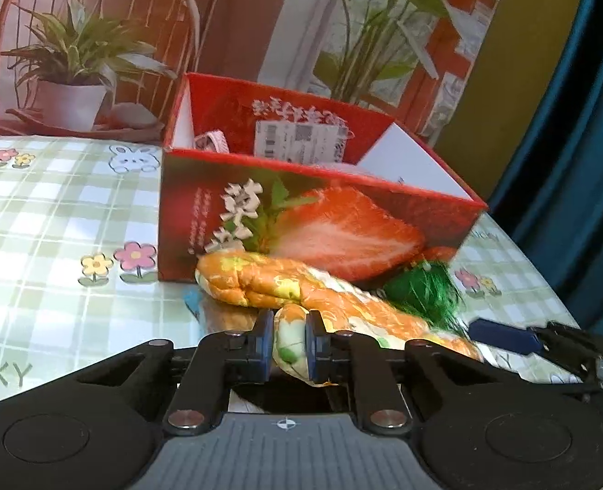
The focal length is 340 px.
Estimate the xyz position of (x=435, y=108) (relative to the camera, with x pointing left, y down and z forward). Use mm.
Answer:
(-269, -268, 609)

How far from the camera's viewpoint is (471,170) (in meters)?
0.780

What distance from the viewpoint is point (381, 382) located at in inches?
2.96

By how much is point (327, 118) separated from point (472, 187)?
550 mm

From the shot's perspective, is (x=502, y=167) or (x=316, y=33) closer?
(x=316, y=33)

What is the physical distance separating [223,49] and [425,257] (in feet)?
1.427

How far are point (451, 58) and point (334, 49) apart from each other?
0.775 ft

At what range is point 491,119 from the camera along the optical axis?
69.4 cm

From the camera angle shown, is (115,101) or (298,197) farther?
(115,101)

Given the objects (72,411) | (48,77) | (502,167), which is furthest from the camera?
(502,167)

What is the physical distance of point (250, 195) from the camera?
24.6 cm

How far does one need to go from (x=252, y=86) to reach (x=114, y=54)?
256mm

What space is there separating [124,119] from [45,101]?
161mm

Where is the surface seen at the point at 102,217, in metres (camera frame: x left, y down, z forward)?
(0.208, -0.027, 0.317)

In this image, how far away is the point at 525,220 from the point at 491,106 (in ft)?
0.968

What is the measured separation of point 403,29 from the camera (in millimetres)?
511

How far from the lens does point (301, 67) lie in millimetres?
542

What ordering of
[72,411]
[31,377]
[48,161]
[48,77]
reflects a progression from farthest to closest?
[48,77] > [48,161] > [31,377] > [72,411]

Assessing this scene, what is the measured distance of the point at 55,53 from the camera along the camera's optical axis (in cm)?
38.7

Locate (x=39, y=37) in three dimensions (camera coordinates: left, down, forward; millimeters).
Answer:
(429, -342, 362)

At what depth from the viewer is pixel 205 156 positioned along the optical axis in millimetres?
218

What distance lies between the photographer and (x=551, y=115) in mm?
617

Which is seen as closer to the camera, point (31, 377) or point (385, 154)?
point (31, 377)
